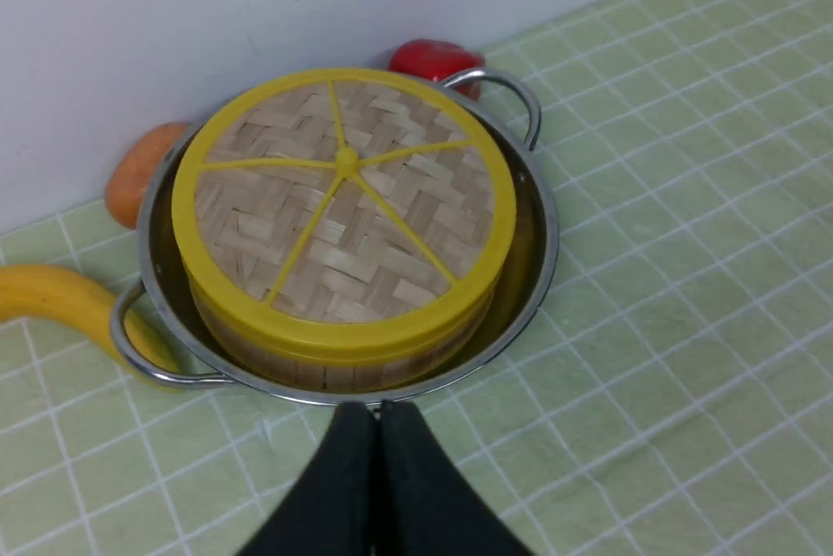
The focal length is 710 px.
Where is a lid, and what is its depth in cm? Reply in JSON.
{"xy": [345, 209], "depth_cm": 42.9}
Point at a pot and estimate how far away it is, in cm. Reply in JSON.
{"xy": [529, 267], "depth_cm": 46.7}
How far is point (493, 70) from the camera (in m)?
0.545
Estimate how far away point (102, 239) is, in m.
0.537
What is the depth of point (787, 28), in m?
0.703
